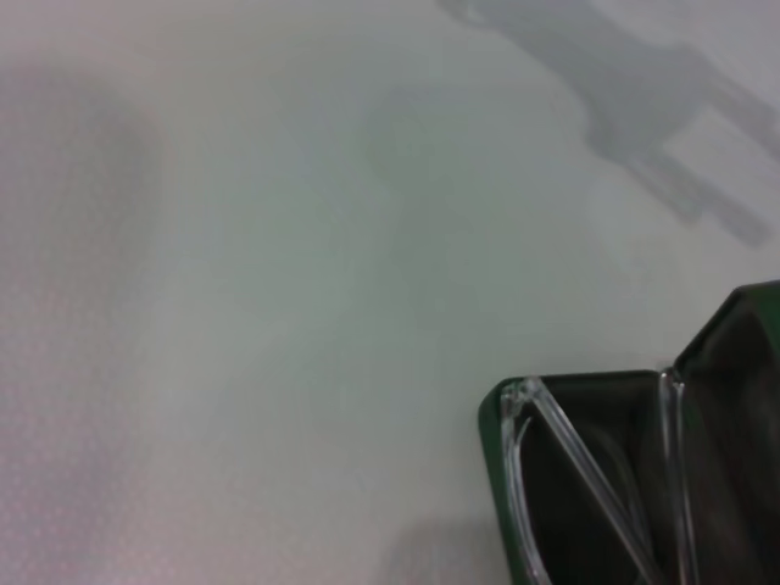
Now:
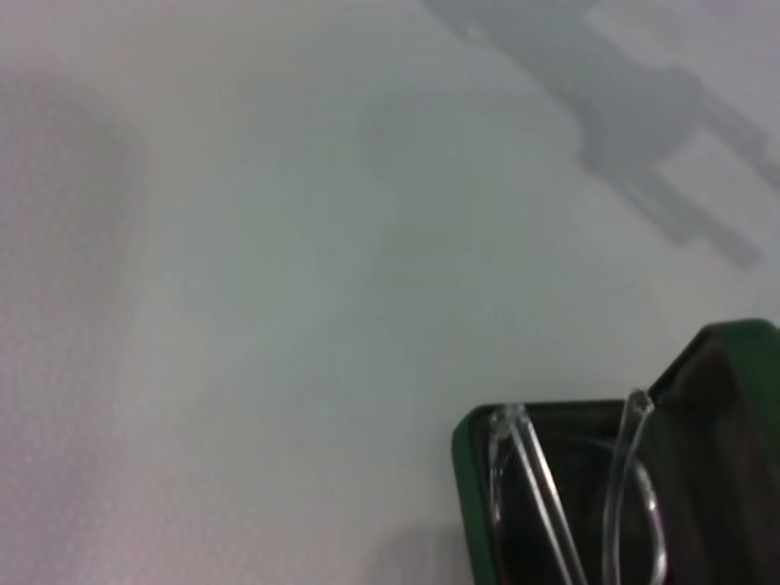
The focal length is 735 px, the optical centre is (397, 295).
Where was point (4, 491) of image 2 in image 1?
[18, 493]
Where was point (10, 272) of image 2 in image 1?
[19, 271]
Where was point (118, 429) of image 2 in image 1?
[133, 427]
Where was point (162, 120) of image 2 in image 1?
[169, 114]
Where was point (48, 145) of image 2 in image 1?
[54, 143]
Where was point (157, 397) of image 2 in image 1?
[172, 394]
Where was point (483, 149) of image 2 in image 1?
[494, 137]
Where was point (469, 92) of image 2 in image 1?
[478, 80]
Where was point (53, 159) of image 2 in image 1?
[59, 156]
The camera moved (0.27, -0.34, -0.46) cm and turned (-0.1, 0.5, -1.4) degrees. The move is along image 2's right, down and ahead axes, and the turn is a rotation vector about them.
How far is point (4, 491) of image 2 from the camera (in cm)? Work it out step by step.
Same point in image 1: (18, 493)
Lens distortion: small
With the camera's turn undone = (18, 493) rotated by (0.1, -0.5, 1.4) degrees = (5, 483)
Shift in y = 483 - 491 = -8 px, too small to triangulate
Depth by eye ≈ 19.2 cm
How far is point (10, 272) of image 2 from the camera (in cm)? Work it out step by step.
Same point in image 1: (19, 271)
Lens distortion: small
With the camera's turn undone = (19, 271) rotated by (0.1, -0.5, 1.4) degrees = (12, 260)
Shift in y = 260 - 272 = -12 px
Pixels from centre = 260 - 295 = -35 px
Depth = (focal length * move down - pixels from centre * move ahead) / shift = (735 * (-0.34) - (-35) * (-0.46)) / (-12) = (-249.9 - 16.1) / (-12) = -266 / (-12) = 22.2 cm
